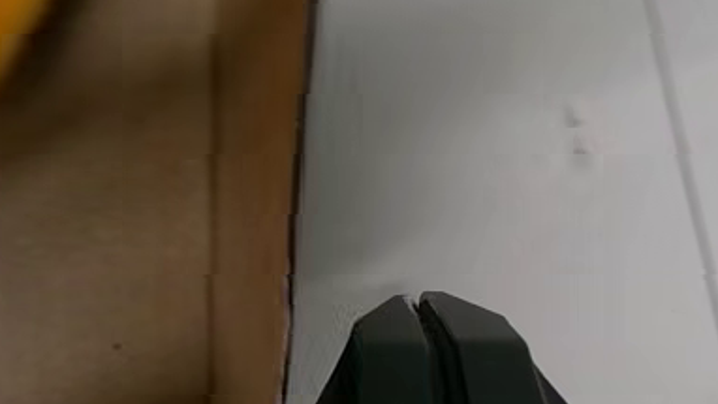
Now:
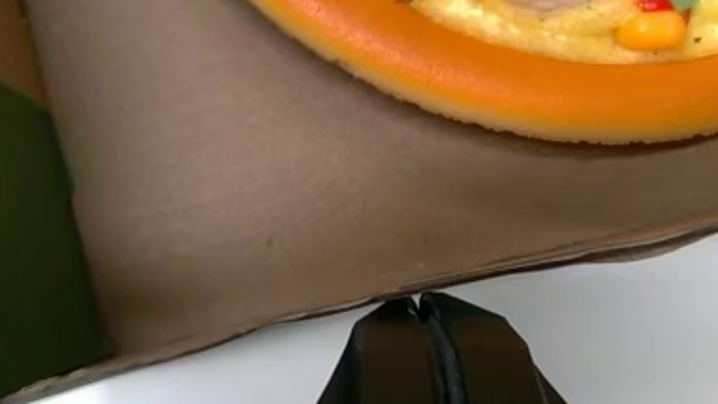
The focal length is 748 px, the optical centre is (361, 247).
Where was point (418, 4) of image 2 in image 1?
out of view
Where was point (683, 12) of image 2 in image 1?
out of view
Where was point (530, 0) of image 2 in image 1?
out of view
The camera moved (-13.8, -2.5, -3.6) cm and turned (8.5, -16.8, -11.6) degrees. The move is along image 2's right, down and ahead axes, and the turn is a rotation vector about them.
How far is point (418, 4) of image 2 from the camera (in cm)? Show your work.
In image 1: out of view, so can't triangulate
Depth by eye ≈ 11.8 cm
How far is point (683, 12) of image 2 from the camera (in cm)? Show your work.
In image 1: out of view, so can't triangulate
Depth by eye ≈ 11.7 cm
